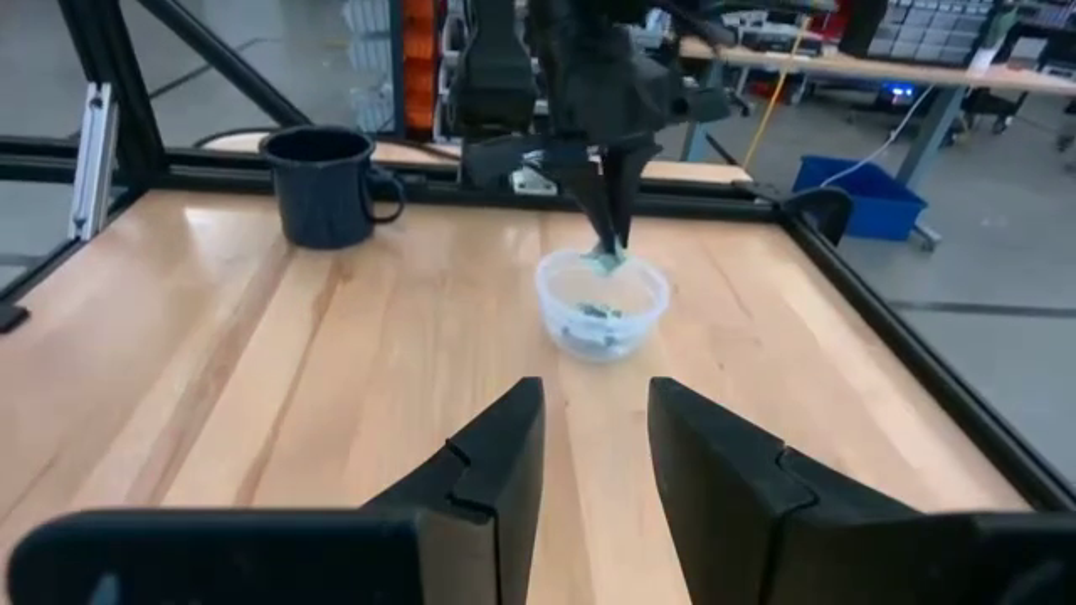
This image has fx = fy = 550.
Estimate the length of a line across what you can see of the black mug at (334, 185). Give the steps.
Physical span ≈ 12.0 cm
Opposite edges: (318, 127), (351, 244)
Span in pixels = √((351 − 318)² + (244 − 127)²) = 122 px
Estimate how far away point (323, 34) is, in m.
3.77
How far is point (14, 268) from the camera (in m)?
0.46
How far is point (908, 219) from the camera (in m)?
2.44
